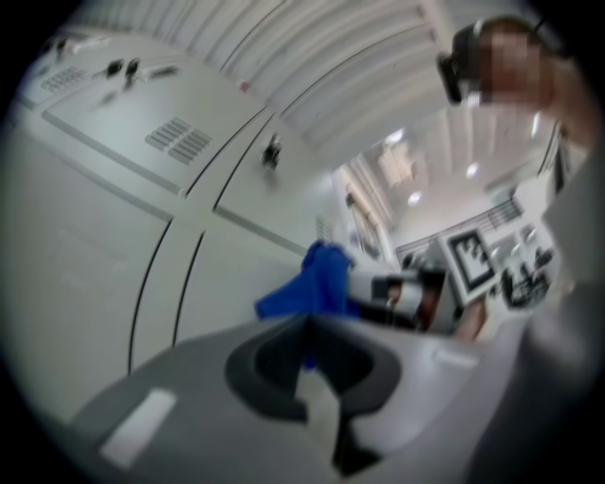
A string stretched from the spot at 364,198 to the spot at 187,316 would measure 521.2 cm.
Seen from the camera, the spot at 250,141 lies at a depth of 22.0 cm.
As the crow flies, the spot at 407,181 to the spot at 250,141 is 605.4 cm.
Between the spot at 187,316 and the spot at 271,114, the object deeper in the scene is the spot at 271,114.
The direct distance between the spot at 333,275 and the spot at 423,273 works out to 7.8 cm.
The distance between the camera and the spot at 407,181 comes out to 436.0 cm.
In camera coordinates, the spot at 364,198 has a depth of 457.2 cm.
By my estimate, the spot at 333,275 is 12.0 cm from the camera.
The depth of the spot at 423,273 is 9.9 cm.
